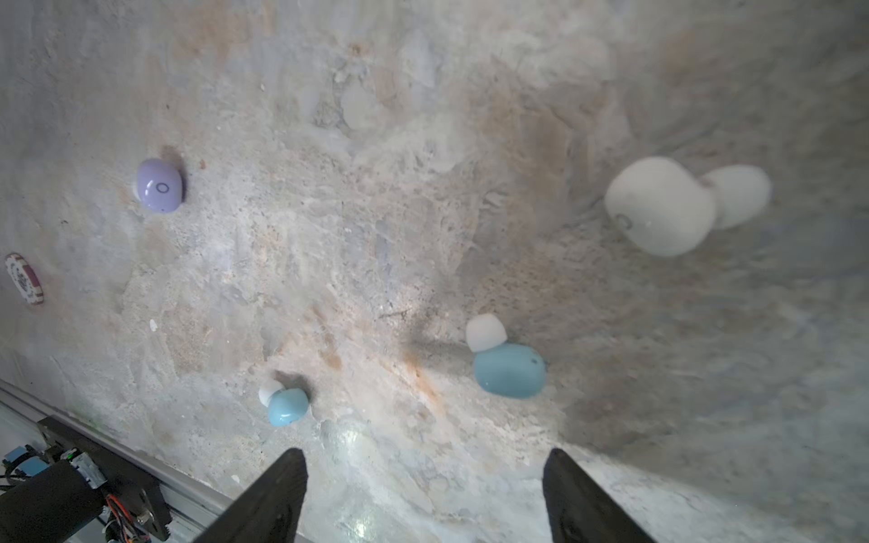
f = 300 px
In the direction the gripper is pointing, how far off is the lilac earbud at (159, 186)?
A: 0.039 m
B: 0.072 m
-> B
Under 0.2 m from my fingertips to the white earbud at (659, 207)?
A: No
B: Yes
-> B
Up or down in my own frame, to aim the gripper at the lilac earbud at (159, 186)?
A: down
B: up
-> B
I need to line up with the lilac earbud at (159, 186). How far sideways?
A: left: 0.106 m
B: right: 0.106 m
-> A
